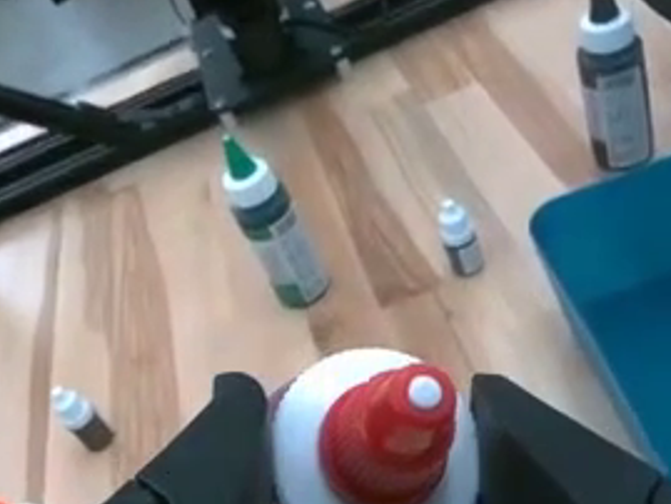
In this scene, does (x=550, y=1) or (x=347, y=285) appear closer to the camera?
(x=347, y=285)

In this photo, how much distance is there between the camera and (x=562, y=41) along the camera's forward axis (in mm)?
619

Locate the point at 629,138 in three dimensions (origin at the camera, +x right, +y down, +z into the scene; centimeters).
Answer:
(17.0, -6.6, 47.9)

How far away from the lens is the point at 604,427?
1.233 feet

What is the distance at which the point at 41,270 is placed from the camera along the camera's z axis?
63.3 cm

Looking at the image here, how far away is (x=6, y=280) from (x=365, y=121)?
1.036 ft

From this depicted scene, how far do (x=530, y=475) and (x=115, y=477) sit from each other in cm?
41.1

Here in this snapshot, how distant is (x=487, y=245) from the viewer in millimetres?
489

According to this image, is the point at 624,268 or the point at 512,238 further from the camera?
the point at 512,238

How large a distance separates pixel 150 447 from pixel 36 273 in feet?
0.782

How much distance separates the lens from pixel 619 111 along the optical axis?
46.6 centimetres

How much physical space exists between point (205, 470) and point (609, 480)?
0.123ft

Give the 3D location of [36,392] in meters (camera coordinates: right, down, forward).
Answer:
(-0.201, 0.094, 0.528)

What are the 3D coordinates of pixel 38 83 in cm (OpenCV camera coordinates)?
(-120.8, -68.4, 322.5)

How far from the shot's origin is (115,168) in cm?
71.1

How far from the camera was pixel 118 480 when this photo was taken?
0.449 m

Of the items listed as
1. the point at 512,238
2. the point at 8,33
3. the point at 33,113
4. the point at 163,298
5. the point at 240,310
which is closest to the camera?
the point at 512,238

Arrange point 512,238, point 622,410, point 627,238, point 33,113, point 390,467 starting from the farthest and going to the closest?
point 33,113 → point 512,238 → point 627,238 → point 622,410 → point 390,467

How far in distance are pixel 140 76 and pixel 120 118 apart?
14.1 centimetres

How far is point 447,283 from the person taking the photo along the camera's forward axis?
0.478 m

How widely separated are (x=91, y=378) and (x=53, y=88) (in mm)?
2898

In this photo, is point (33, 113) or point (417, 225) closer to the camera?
point (417, 225)

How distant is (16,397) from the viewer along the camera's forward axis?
531mm
